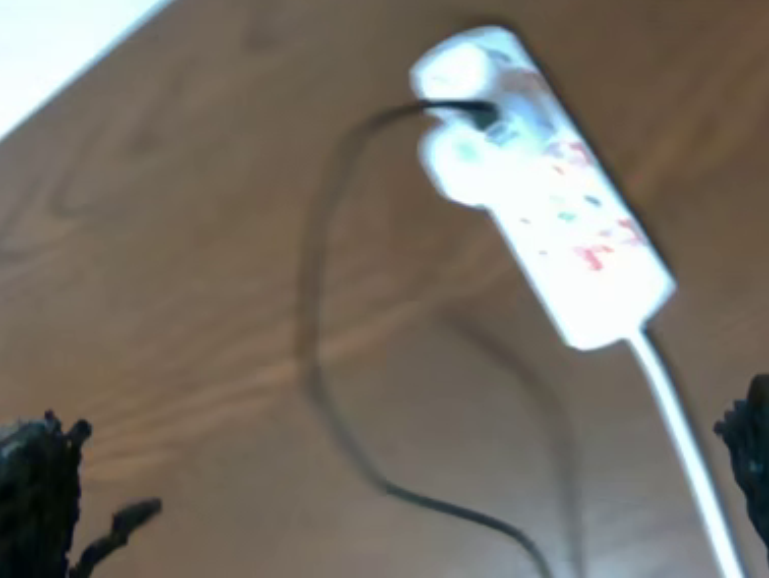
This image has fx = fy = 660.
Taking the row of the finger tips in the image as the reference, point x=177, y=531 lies below it.
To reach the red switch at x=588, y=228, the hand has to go right.
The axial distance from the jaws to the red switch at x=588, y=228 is 267 mm.
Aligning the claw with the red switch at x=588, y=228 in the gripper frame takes 117 mm to the right and 96 mm down.
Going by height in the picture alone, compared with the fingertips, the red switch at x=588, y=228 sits higher.
